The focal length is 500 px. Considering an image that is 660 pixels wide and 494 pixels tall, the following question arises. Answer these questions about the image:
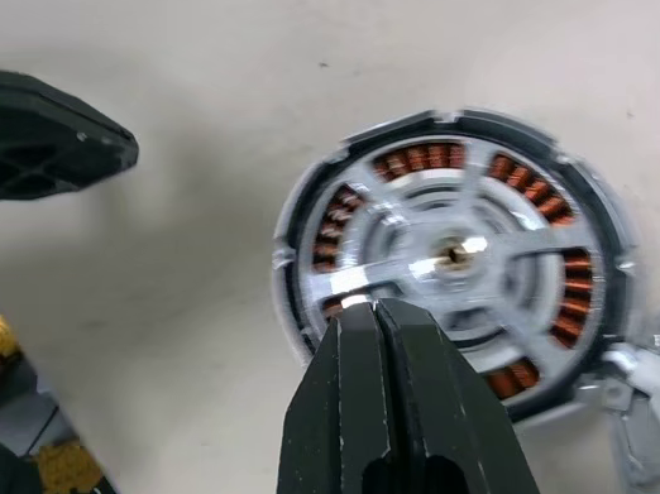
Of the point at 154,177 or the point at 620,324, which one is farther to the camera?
the point at 154,177

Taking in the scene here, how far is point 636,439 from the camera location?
3.94 inches

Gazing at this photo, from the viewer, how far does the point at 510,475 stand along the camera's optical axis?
0.06m

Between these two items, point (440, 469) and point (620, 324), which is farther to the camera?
point (620, 324)

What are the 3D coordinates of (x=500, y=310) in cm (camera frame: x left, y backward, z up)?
(-4.0, -11.7, -1.5)

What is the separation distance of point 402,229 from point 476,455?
0.07m

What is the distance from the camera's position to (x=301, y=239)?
0.13 meters

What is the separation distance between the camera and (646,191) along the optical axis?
16.0cm

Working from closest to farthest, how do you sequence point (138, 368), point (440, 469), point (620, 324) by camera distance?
point (440, 469) → point (620, 324) → point (138, 368)

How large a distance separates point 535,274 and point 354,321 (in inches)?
2.14

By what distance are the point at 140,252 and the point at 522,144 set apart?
12.7cm

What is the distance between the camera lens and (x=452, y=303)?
0.12 metres

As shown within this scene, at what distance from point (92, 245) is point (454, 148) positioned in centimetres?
12.9

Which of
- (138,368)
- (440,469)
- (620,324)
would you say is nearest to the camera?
(440,469)

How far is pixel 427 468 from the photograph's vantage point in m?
0.06

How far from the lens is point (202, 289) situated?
0.17m

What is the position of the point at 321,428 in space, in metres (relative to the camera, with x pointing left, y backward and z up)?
(0.001, -0.064, -0.024)

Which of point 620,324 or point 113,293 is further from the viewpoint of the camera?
point 113,293

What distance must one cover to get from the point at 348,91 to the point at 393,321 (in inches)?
4.89

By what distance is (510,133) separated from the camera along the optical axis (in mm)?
131

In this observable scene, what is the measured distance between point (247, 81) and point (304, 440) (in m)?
0.16

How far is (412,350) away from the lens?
76 mm

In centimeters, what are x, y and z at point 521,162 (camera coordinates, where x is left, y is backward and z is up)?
(-4.9, -13.0, 2.2)
